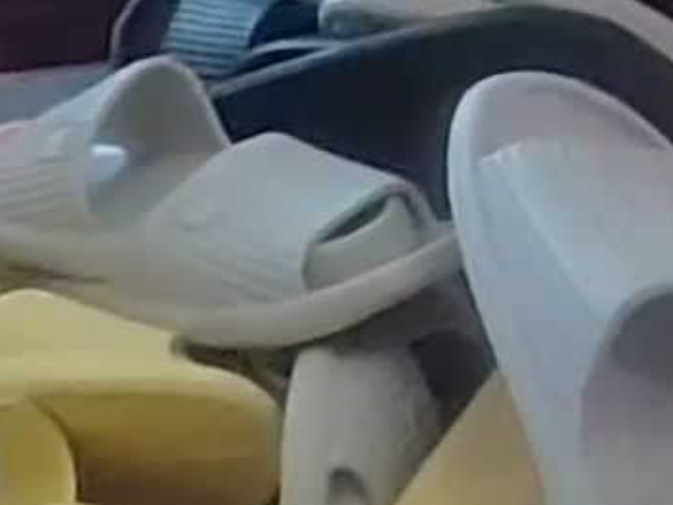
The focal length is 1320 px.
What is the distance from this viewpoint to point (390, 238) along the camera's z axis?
0.560 metres

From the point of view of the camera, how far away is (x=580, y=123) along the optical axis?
479 millimetres

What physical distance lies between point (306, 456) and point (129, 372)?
0.289ft

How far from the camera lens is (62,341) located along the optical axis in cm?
54.6

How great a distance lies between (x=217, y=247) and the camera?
0.550 m

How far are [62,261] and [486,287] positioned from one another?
22.1 cm

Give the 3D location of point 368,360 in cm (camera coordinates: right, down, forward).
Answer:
(1.3, 4.3, 53.3)

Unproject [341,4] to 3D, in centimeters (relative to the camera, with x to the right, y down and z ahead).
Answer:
(0.3, -12.8, 68.9)

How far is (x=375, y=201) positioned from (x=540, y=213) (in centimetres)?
12.9

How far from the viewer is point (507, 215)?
1.519 feet

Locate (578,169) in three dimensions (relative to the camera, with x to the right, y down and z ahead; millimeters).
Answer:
(85, -29, 458)

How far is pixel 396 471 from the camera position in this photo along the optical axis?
501mm

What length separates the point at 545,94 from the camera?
0.490 metres

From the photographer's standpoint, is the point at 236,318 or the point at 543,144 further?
the point at 236,318

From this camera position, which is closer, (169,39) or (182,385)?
(182,385)

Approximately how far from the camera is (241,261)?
543 millimetres

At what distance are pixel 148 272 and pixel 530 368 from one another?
7.68 inches

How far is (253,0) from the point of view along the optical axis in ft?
2.546

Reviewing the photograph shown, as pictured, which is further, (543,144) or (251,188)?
(251,188)

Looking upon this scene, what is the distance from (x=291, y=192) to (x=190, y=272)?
2.09 inches

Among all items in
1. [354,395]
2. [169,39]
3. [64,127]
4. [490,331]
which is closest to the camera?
[490,331]

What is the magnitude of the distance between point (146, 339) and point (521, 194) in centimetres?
17.0

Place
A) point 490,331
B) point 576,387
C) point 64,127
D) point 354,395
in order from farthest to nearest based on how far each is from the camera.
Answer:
point 64,127
point 354,395
point 490,331
point 576,387
